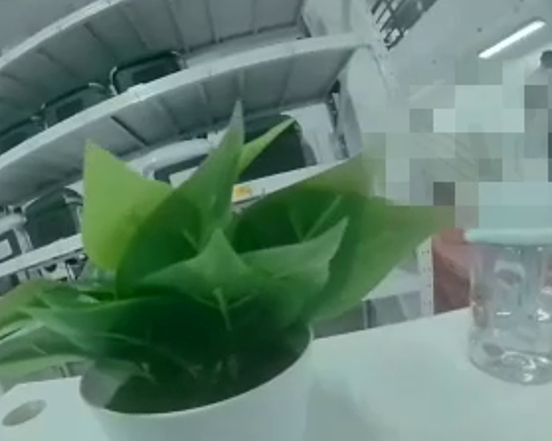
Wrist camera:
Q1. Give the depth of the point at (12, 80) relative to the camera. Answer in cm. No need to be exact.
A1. 102

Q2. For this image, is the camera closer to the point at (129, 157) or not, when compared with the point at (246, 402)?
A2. nope

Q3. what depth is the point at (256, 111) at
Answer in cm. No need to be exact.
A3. 157

